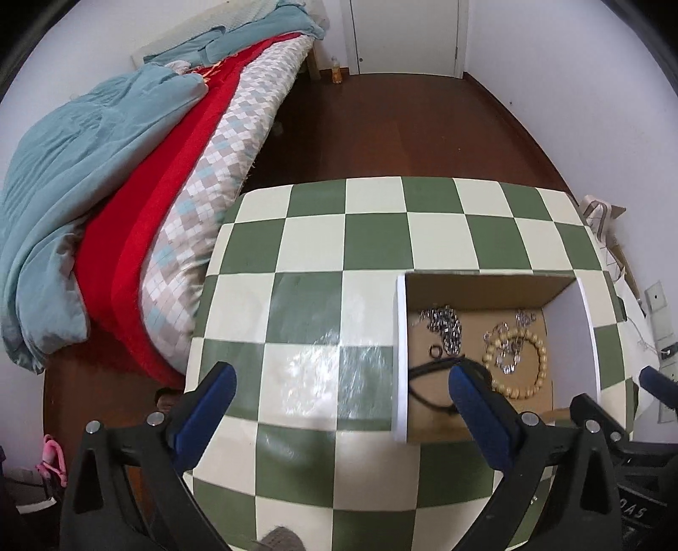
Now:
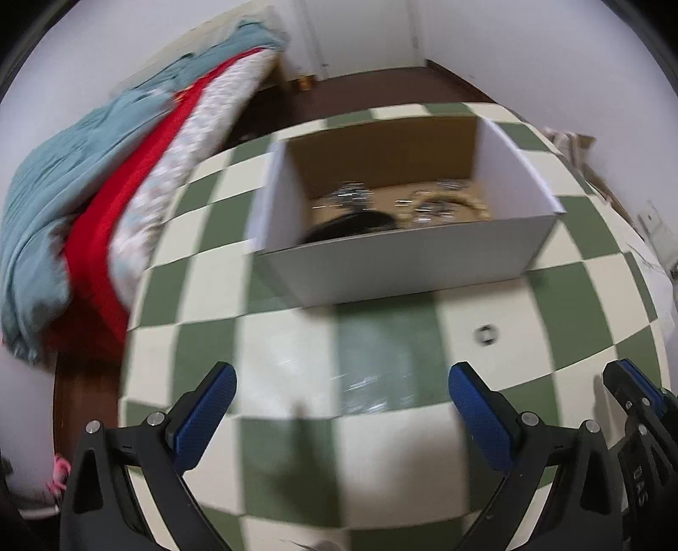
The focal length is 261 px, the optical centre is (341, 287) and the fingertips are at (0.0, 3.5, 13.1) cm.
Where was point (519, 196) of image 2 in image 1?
[575, 372]
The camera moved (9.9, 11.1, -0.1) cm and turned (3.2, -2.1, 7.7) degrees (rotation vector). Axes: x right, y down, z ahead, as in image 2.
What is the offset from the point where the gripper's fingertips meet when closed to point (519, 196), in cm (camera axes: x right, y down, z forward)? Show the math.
In image 1: (575, 372)
Lens distortion: too large to triangulate
Depth ~ 14.1 cm
Right of the camera ~ 12.3 cm
Down from the camera ~ -6.3 cm
Offset = (right, down, depth) - fingertips = (12.3, -6.3, 14.1) - (0.0, 3.5, 13.1) = (12.3, -9.8, 1.0) cm
Between the fingers? no
